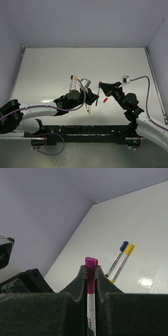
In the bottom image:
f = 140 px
The yellow-capped pen at column 122, row 259 has a depth from the camera of 422 mm.
Comparing the surface at column 160, row 292 with the purple cap at column 91, row 264, the nearer to the camera is the purple cap at column 91, row 264.
Between the yellow-capped pen at column 122, row 259 and the purple cap at column 91, row 264, the distance is 306 mm.
